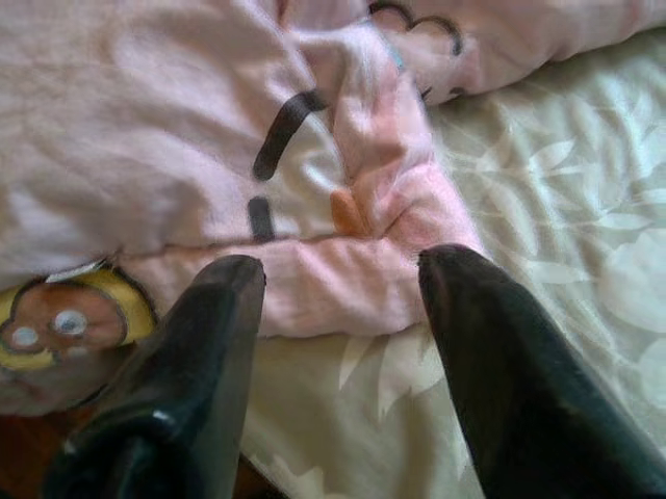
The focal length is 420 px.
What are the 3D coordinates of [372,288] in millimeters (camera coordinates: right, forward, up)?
(19, 184, -19)

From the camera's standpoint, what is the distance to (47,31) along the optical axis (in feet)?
0.572

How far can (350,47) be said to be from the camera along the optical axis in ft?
0.602

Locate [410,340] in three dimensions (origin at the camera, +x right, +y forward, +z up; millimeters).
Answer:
(38, 192, -44)

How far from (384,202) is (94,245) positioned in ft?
0.432

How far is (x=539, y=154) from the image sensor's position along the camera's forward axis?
22.2 centimetres

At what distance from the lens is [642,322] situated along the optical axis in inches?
7.58

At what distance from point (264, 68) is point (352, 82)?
3.9cm

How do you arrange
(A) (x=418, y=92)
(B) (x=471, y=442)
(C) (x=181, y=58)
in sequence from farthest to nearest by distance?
(A) (x=418, y=92), (C) (x=181, y=58), (B) (x=471, y=442)

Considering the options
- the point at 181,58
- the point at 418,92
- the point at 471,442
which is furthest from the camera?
the point at 418,92

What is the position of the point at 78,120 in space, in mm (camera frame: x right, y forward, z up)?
(-102, 169, 51)

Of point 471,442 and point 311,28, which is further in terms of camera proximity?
point 311,28

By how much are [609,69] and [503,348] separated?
0.255 metres

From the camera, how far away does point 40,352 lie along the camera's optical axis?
0.646ft

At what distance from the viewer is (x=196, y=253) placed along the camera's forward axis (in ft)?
0.634

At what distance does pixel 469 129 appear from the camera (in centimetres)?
22.5

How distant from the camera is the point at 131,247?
0.623 feet

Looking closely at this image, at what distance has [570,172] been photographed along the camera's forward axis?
22.0cm

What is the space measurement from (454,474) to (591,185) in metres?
0.162

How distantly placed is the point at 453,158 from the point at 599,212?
0.081 m

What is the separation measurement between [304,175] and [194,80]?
61 mm

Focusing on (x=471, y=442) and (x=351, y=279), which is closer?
(x=471, y=442)

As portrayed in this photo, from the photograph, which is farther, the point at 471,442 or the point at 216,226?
the point at 216,226
